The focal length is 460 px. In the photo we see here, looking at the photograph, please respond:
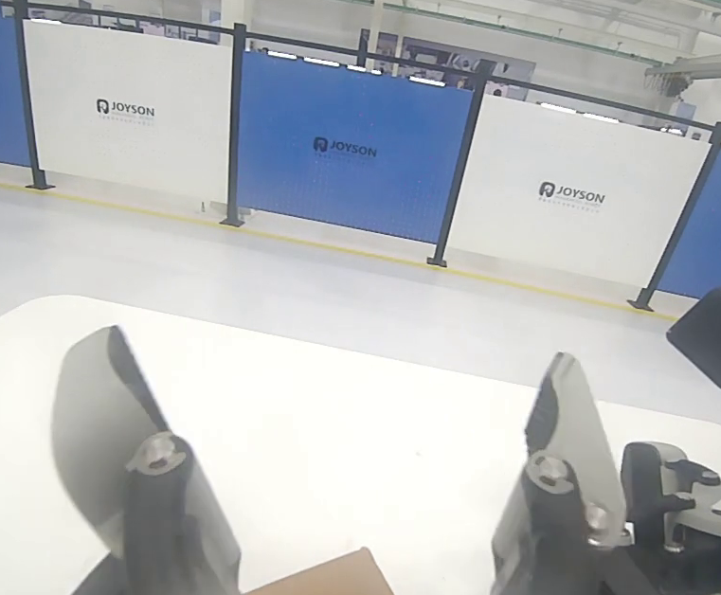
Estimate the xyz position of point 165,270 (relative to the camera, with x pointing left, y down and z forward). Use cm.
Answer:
(104.3, -14.4, 245.7)

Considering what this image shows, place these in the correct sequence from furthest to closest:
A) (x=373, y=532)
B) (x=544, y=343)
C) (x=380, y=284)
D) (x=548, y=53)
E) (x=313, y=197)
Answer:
(x=548, y=53)
(x=313, y=197)
(x=380, y=284)
(x=544, y=343)
(x=373, y=532)

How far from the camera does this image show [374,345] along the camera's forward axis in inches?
82.00

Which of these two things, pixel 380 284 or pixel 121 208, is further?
pixel 121 208

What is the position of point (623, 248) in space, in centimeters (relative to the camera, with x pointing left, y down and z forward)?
(-175.4, -32.7, 302.0)

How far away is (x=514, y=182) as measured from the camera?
9.779 ft

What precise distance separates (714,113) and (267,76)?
16.858ft

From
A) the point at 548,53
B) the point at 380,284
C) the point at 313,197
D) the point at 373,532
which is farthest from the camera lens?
the point at 548,53

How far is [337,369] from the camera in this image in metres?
0.574

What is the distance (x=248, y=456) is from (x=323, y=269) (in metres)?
2.479

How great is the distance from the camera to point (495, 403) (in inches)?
22.18

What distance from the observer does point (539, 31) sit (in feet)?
16.961

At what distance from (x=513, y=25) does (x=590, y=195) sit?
3.224 meters

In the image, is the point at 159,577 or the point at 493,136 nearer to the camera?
the point at 159,577

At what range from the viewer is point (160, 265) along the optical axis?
8.175 feet

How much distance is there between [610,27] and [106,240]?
5.503 m

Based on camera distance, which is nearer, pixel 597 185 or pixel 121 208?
pixel 597 185

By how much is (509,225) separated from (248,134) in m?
1.820

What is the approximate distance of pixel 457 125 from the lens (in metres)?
2.898

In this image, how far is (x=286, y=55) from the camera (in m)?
2.900

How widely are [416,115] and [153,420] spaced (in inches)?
120.25

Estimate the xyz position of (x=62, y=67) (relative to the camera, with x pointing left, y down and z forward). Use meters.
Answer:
(1.983, -1.526, 3.115)

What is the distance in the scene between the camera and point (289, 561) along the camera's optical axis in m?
0.315
